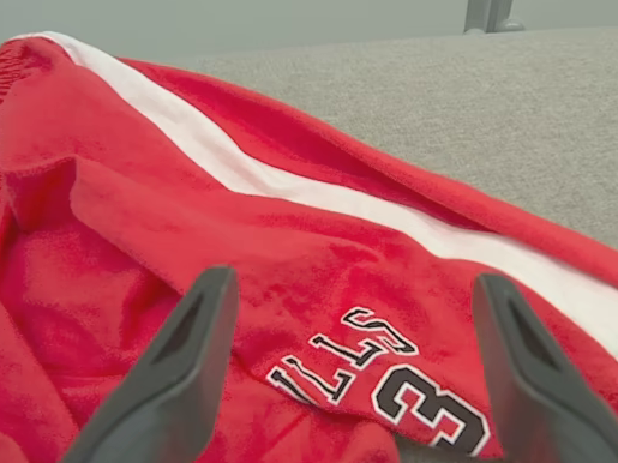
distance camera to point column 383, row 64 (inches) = 14
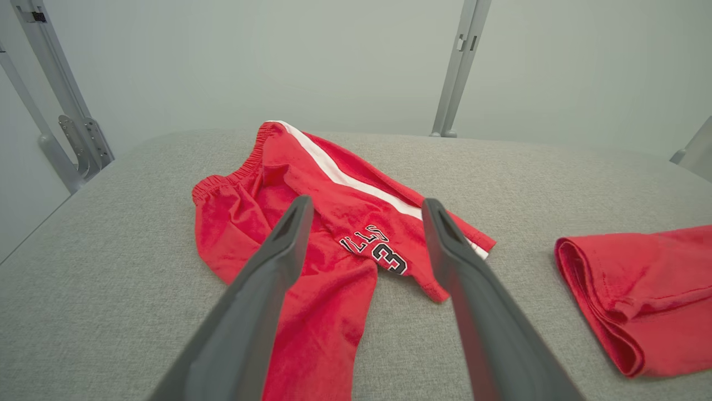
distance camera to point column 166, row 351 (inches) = 7
